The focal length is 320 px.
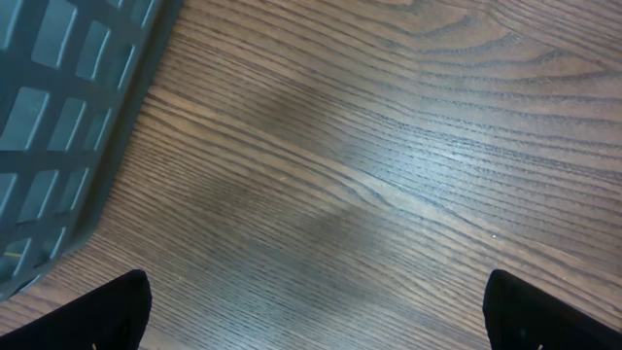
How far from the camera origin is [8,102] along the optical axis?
0.113m

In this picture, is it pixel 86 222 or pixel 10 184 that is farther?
pixel 86 222

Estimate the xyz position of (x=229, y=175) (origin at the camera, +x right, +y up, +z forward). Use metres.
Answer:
(-0.057, 0.001, 0.218)

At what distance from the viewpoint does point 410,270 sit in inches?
8.39

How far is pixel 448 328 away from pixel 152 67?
0.875ft

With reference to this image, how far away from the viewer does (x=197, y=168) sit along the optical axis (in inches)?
8.62

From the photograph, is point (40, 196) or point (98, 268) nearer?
point (40, 196)

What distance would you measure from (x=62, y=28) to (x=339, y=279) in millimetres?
197

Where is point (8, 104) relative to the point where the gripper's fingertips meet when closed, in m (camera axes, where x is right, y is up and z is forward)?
(-0.109, 0.060, 0.018)

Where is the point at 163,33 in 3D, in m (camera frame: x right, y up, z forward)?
(-0.099, 0.095, 0.208)

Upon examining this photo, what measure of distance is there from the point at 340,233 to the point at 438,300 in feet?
0.264

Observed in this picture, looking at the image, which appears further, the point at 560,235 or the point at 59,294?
the point at 59,294

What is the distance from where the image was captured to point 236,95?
0.216 m

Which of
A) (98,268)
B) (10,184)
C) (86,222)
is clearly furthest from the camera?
(98,268)

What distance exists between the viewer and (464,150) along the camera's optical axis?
8.21 inches

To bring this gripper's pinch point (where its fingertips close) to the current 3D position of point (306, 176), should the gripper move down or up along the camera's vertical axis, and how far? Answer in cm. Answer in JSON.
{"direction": "up", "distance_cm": 3.4}

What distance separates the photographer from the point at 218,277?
0.221 m

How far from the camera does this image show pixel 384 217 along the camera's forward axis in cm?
21.3

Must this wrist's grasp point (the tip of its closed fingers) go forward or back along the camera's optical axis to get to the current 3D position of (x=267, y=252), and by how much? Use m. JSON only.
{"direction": "forward", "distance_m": 0.123}

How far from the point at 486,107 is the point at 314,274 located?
0.526 ft

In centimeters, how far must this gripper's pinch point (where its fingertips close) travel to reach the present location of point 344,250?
12.3

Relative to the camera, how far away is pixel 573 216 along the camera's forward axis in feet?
0.675

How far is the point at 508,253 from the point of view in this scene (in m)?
0.209

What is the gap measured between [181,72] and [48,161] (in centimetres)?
10.4

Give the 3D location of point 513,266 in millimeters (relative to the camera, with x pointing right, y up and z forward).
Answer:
(134, -61, 209)

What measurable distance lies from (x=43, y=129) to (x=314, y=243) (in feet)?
0.515

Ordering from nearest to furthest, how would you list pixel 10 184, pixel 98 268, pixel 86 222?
pixel 10 184 < pixel 86 222 < pixel 98 268
